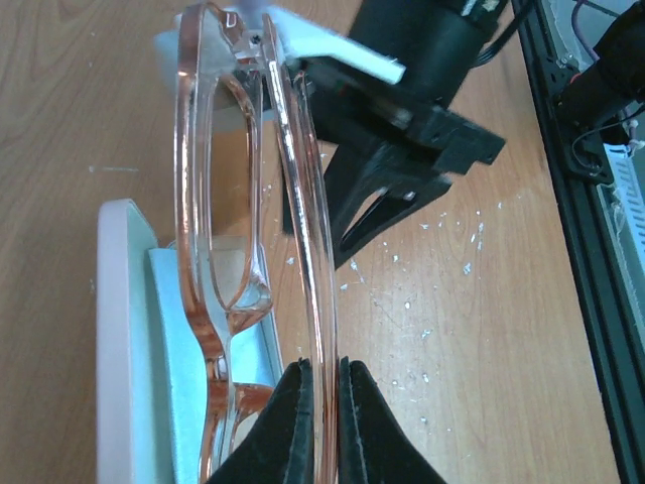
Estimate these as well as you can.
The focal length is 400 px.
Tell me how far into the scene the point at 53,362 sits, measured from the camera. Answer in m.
Somewhere near 0.231 meters.

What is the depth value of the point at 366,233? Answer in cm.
Roughly 19.9 centimeters from the viewpoint.

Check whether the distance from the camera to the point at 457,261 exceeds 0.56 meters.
No

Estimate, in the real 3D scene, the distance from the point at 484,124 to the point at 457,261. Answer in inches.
They're about 7.5 inches apart.

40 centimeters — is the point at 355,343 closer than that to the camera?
Yes

